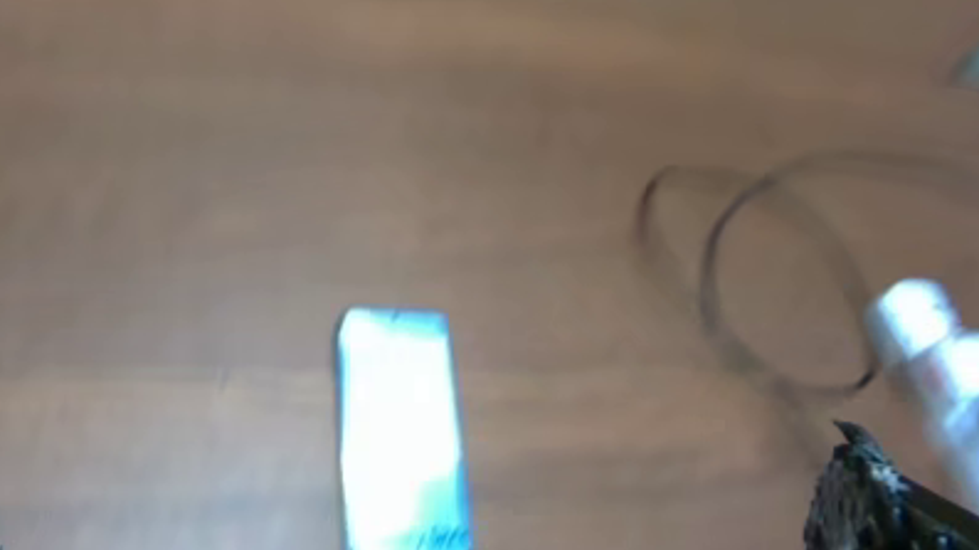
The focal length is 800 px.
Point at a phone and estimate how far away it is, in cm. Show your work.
Pixel: (400, 447)
Endpoints: (341, 443), (459, 435)
Apparent size = sqrt((459 - 341)^2 + (443 - 435)^2) = 118 px
True size ≈ 7.8 cm
Depth = focal length * true size / apparent size = 800 * 7.8 / 118 = 52.9 cm
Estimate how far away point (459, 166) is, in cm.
63.2
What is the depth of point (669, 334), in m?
0.612
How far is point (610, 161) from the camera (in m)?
0.685
